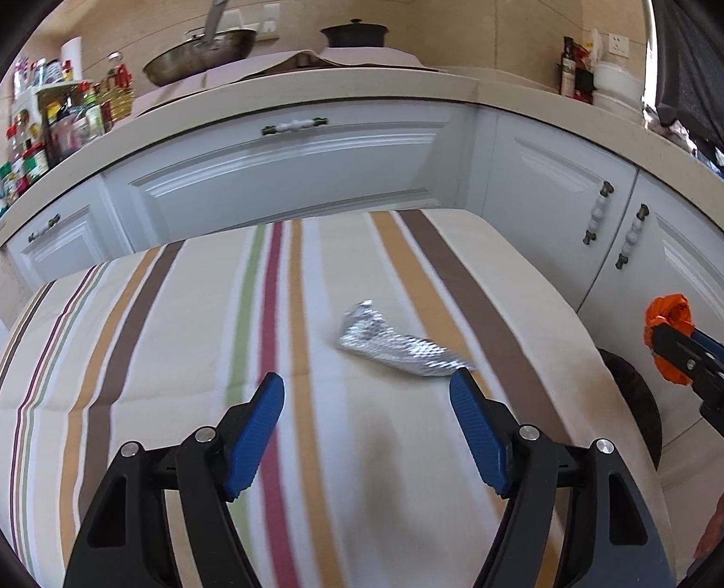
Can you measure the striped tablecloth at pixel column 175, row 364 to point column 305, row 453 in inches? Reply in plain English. They're about 4.5 in apart.
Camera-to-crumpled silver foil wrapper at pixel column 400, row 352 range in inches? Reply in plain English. Looks like 6.2 in.
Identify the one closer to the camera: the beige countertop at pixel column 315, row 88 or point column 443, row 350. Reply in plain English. Point column 443, row 350 sits closer.
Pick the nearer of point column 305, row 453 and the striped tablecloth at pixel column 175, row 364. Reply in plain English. Point column 305, row 453 is closer to the camera.
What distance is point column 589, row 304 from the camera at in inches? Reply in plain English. About 16.1 in.
